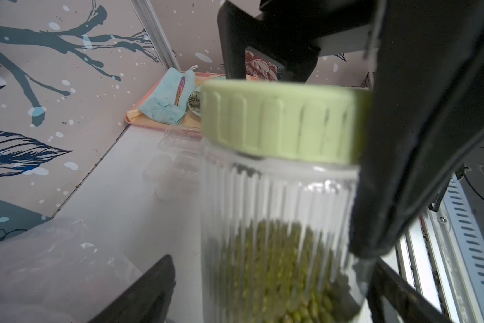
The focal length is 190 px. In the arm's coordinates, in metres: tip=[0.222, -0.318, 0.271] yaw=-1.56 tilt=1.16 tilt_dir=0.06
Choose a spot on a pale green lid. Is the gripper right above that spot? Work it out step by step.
Pale green lid: pixel (282, 118)
Spot straight below the gripper: (284, 302)
Gap right in the image ≈ 0.013 m
Gap up in the image ≈ 0.012 m
Image right, in the arm's axes = (cos(yaw), sin(yaw)) = (cos(-1.56), sin(-1.56)) = (0.011, -1.000)
Image up, in the arm's axes = (-sin(yaw), cos(yaw)) = (1.000, 0.011)
Move = gap right · image right + gap up · image up = 0.013 · (0.011, -1.000) + 0.012 · (1.000, 0.011) = (0.012, -0.013) m
Target = tip + move = (0.222, -0.318) + (0.012, -0.013) = (0.234, -0.331) m
Length of the move = √(0.012² + (-0.013)²) = 0.018 m
Lined up (within 0.02 m)? 0.018 < 0.02, so yes
